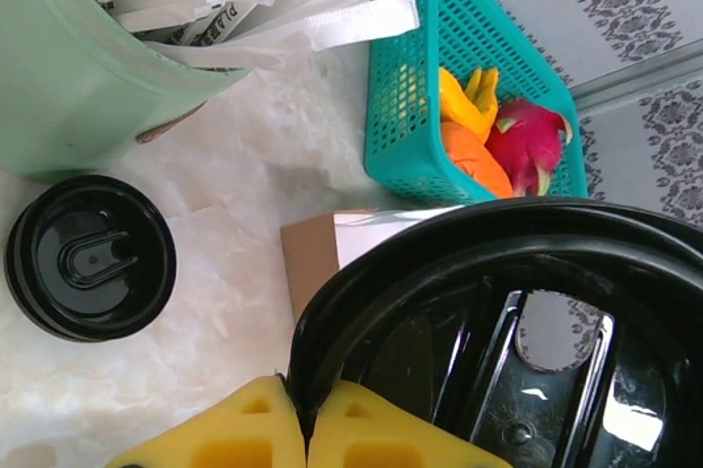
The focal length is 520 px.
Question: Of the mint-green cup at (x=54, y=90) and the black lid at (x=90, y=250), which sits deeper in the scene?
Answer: The black lid is further away.

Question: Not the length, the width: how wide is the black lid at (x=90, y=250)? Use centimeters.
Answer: I'd say 9.0 cm.

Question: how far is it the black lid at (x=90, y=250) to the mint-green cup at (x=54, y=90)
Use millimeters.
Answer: About 106 mm, straight-line.

